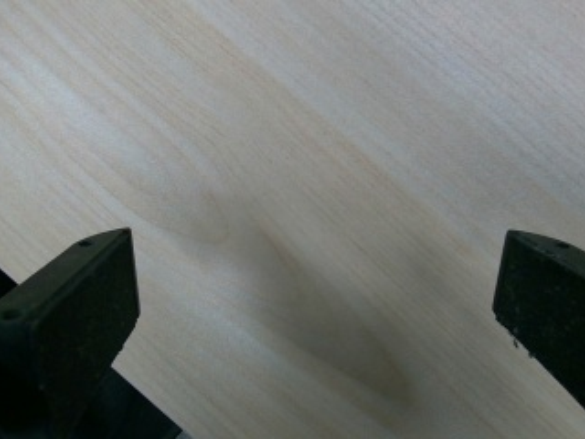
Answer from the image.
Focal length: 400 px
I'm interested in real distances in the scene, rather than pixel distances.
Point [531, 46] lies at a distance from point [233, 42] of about nine centimetres.
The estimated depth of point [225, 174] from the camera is twelve centimetres.
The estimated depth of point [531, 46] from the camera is eleven centimetres.
